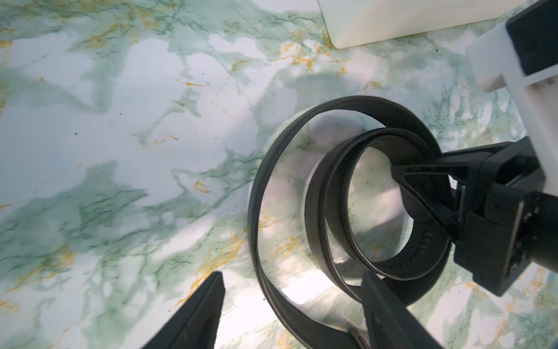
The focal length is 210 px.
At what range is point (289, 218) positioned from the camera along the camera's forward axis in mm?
178

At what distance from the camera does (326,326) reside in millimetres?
183

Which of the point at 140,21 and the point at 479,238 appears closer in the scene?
the point at 479,238

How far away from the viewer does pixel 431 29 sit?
22.5cm

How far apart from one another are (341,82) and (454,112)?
15.9 centimetres

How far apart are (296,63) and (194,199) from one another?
137 millimetres

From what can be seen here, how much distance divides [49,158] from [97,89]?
49 millimetres

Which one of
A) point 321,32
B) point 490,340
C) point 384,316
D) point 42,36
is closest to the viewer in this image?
point 384,316

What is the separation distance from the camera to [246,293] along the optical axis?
0.166m

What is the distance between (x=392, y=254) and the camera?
206mm

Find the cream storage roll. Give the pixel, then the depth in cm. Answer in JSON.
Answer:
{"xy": [399, 16], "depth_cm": 17.2}

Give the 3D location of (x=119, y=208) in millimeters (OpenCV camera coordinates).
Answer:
(-105, 20, 144)

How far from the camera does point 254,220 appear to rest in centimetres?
15.3

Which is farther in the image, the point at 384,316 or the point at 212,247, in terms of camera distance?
the point at 212,247

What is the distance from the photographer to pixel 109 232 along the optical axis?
0.143 metres

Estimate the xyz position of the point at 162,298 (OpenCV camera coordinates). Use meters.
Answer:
(-0.079, 0.079, 0.150)

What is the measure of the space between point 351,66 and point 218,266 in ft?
0.672

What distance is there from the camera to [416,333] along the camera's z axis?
0.062 m
